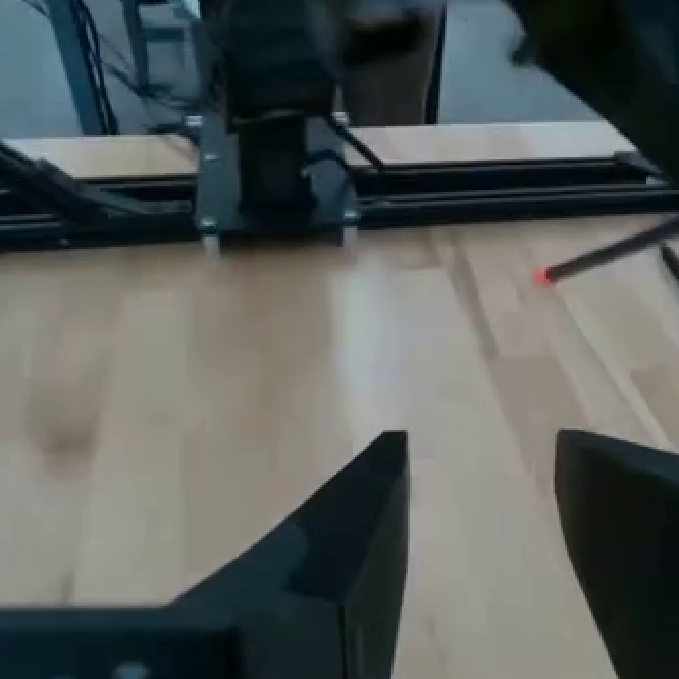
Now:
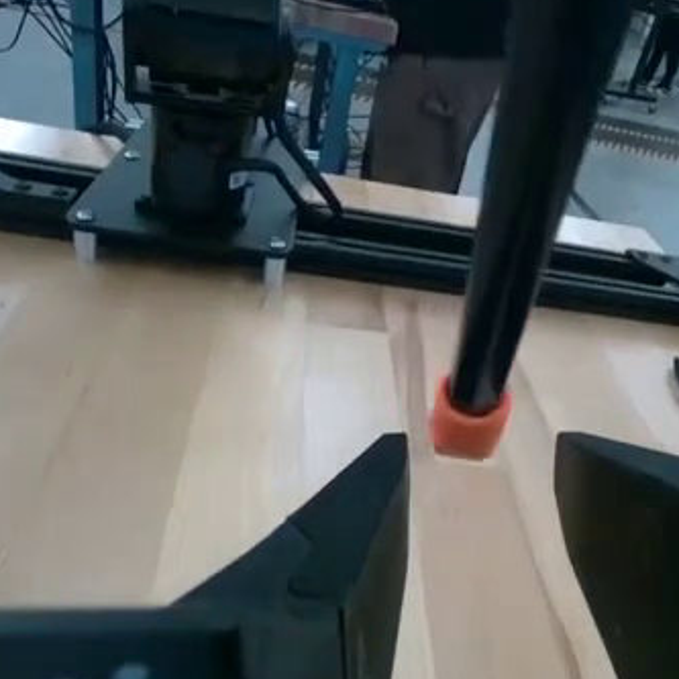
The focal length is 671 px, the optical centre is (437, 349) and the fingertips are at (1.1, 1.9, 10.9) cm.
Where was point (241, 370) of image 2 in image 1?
[354, 318]
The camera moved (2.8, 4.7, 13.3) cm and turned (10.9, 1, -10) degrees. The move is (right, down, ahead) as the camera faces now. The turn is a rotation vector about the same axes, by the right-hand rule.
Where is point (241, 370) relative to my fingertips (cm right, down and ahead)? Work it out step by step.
In image 1: (354, 318)
Lens distortion: small
With the camera's turn undone = (354, 318) rotated by (-10.9, -1, 10) degrees = (337, 431)
Parallax in x = 337 - 241 = 96 px
Pixels from centre = 337 - 437 = -100 px
Depth = (focal length * move right - pixels from centre * move ahead) / parallax = (671 * 2.8 - (-100) * 13.3) / 96 = (1878.8 - (-1330)) / 96 = 3208.8 / 96 = 33.4 cm
Right of the camera = (x - centre x) * depth / focal length = (241 - 437) * 33.4 / 671 = -9.8 cm
Down from the camera = (y - centre y) * depth / focal length = (370 - 349) * 33.4 / 671 = 1.0 cm
Offset = (right, down, depth) - fingertips = (-9.8, 1.0, 33.4) - (1.1, 1.9, 10.9) = (-10.9, -0.9, 22.5) cm
Between the fingers? no
